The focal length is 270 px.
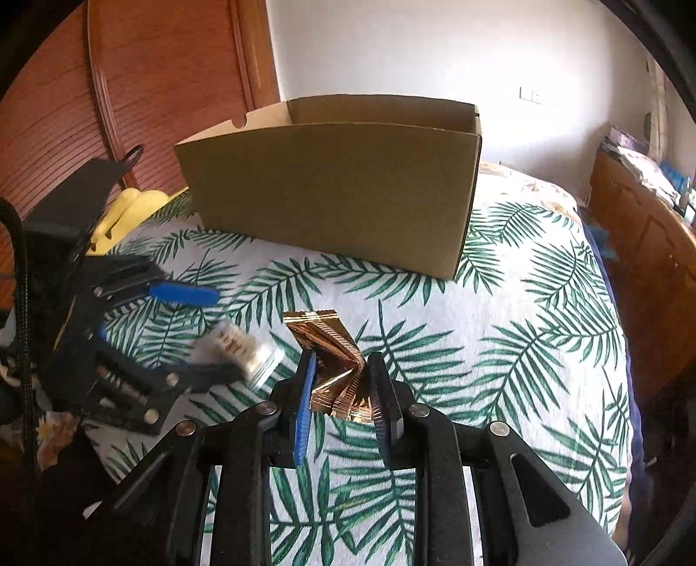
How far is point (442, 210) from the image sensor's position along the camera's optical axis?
0.172 metres

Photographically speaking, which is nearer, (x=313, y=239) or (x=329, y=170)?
(x=329, y=170)

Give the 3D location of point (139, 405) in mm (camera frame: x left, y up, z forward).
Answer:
(103, -59, 99)

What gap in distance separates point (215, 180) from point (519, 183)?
1185mm

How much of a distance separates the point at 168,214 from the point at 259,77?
1.935m

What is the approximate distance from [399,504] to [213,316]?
19.8 centimetres

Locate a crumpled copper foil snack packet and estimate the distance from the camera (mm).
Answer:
(331, 362), 118 mm

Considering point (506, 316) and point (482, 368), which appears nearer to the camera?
point (482, 368)

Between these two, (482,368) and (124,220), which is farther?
(124,220)

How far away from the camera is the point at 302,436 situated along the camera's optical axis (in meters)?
0.079

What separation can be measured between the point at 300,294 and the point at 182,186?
965 millimetres

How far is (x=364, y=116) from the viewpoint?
1.129 feet

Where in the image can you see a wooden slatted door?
(131,87)

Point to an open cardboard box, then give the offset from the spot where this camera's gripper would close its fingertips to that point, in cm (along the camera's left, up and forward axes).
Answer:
(344,187), offset (-0.2, 11.3, 6.4)

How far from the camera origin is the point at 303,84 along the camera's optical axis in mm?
1700

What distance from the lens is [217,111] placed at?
88.1 cm

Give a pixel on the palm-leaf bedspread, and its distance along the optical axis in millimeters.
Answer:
[500,348], 165 millimeters

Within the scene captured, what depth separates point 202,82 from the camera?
0.746 meters

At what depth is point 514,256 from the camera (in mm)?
230

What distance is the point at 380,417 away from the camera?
0.263ft

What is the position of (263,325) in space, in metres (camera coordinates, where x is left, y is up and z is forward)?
(0.060, -0.028, 0.202)
